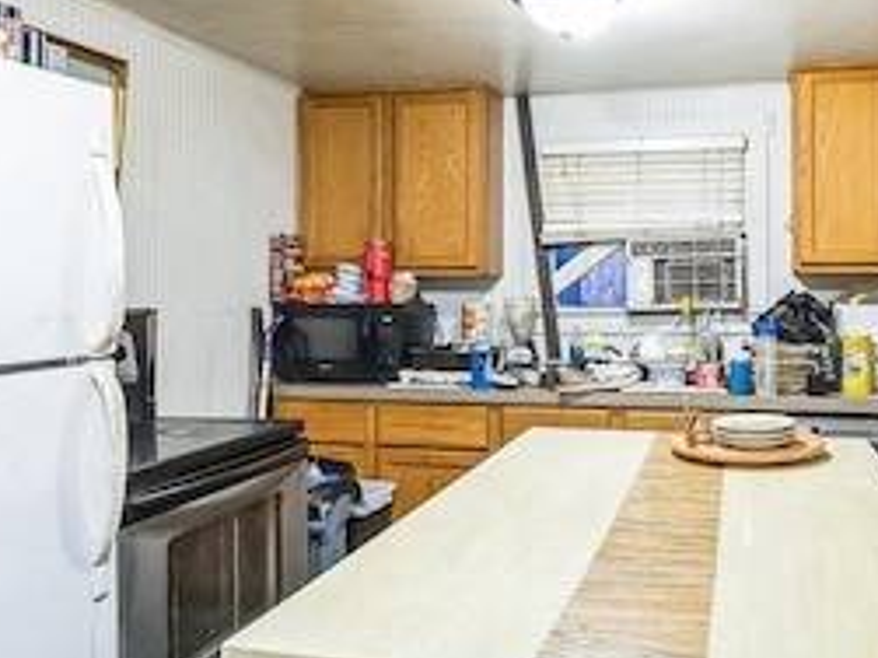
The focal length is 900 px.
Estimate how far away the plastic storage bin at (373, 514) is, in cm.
344.0
